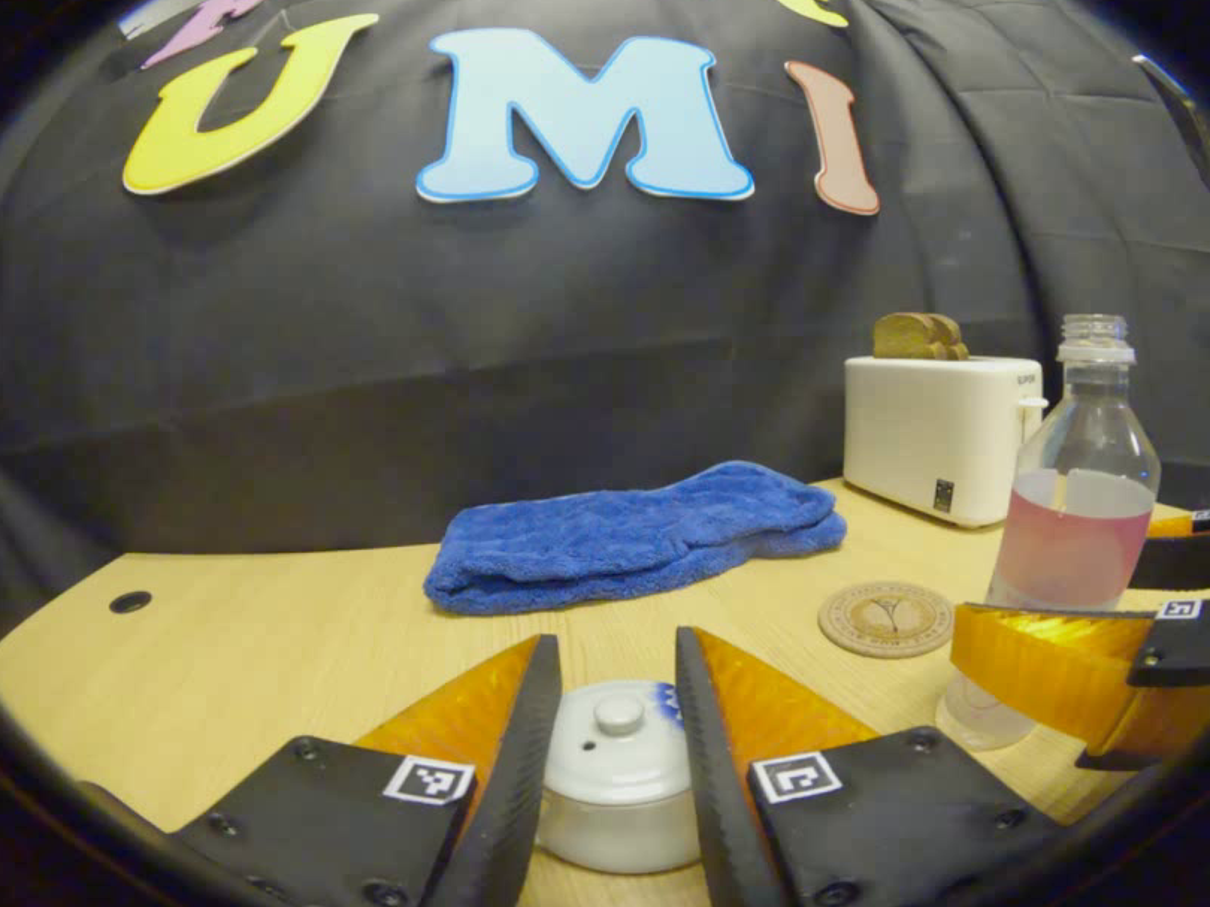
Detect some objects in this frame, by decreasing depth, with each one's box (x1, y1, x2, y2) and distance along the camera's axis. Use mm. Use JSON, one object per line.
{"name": "brown letter I", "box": [784, 61, 880, 215], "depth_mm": 543}
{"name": "blue letter M", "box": [417, 28, 753, 202], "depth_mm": 472}
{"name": "blue towel", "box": [426, 460, 846, 614], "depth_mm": 378}
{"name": "white toaster", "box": [844, 356, 1047, 527], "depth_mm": 375}
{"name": "round wooden coaster", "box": [819, 581, 953, 659], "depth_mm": 261}

